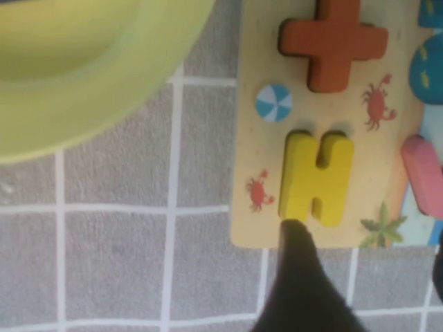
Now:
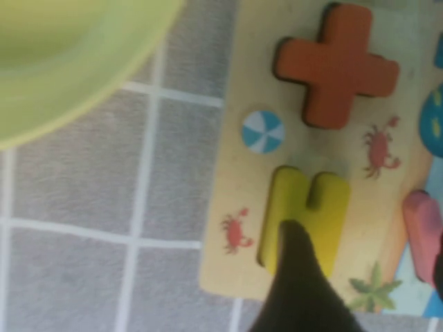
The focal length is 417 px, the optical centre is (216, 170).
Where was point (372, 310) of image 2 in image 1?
[383, 245]
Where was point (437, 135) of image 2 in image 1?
[426, 86]
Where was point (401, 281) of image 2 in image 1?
[406, 217]
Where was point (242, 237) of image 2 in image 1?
[265, 196]
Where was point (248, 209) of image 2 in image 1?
[268, 171]
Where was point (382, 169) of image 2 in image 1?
[381, 121]
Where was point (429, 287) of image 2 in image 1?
[431, 218]
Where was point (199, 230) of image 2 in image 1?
[226, 195]
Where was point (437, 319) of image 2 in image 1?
[438, 246]
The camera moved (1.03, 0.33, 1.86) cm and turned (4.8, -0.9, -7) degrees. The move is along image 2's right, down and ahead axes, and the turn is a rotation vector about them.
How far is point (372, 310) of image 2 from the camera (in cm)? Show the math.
In image 1: (383, 245)
Lens distortion: small
Corrected for the turn = (383, 245) rotated by (-4.8, 0.9, 7) degrees = (381, 303)
Parallax in x = 381 - 372 = 9 px, too small to triangulate
Estimated depth ≈ 15.2 cm
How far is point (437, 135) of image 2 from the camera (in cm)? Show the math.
In image 1: (426, 86)
Lens distortion: small
Corrected for the turn = (426, 86) rotated by (-4.8, 0.9, 7) degrees = (439, 148)
Parallax in y = 148 - 135 = 13 px
Pixels from centre = 148 - 170 = -22 px
Depth = (focal length * move down - pixels from centre * move ahead) / parallax = (417 * 0.33 - (-22) * 1.86) / 13 = (137.61 - (-40.92)) / 13 = 178.53 / 13 = 13.7 cm
